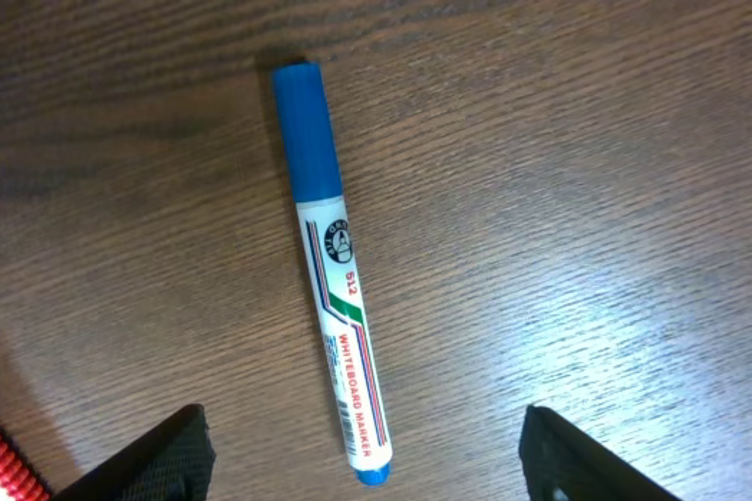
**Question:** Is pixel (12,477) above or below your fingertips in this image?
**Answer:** Below.

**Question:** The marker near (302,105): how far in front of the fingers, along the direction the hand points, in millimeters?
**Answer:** Approximately 67 mm.

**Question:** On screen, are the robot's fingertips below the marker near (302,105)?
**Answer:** Yes.

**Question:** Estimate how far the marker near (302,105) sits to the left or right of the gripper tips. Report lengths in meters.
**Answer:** 0.019 m left.

